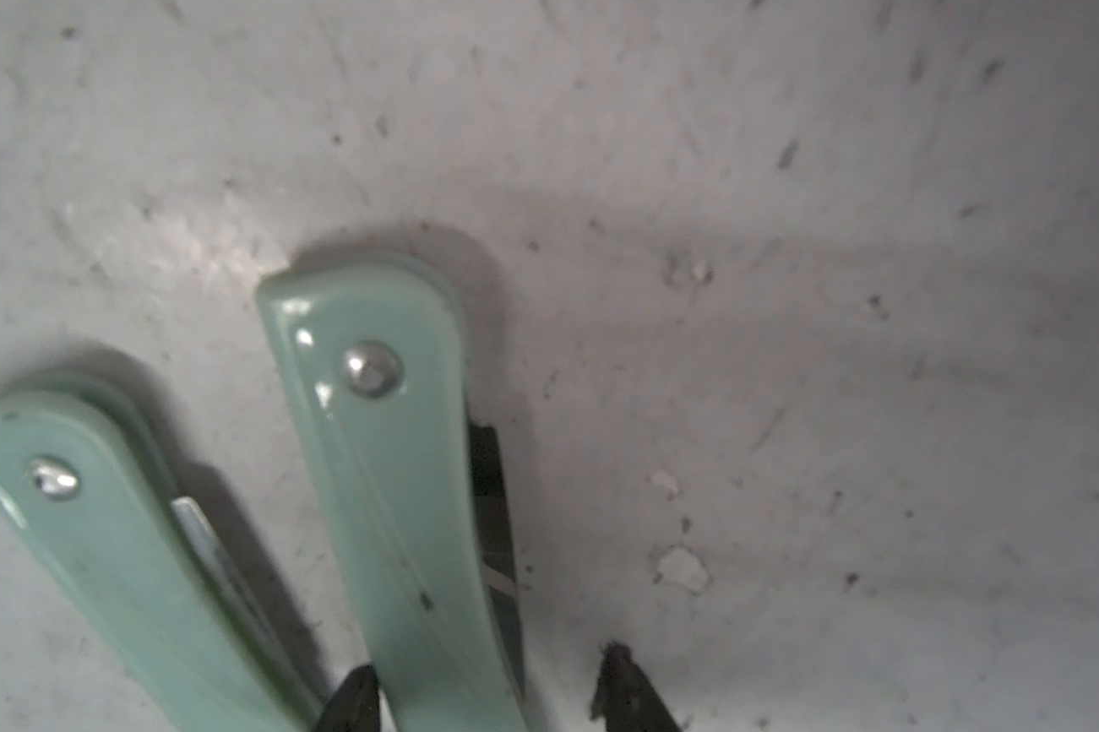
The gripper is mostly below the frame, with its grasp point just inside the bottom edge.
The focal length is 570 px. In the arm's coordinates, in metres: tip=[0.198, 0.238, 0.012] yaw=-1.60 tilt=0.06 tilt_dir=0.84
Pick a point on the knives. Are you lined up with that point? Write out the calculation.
Knives: pixel (397, 501)
Where the gripper would land: (498, 698)
Error right in the image: about -0.012 m
Error up in the image: about 0.042 m
Image right, in the arm's axes = (cos(yaw), sin(yaw)) = (cos(-1.60), sin(-1.60)) = (-0.029, -1.000)
Image up, in the arm's axes = (-sin(yaw), cos(yaw)) = (1.000, -0.029)
Move = error right * image right + error up * image up = -0.012 * (-0.029, -1.000) + 0.042 * (1.000, -0.029) = (0.042, 0.011) m
Target = tip + move = (0.198, 0.238) + (0.042, 0.011) = (0.240, 0.249) m
Distance to move = sqrt(0.042^2 + 0.011^2) = 0.043 m
Lined up (within 0.02 m)? 0.043 >= 0.02, so no
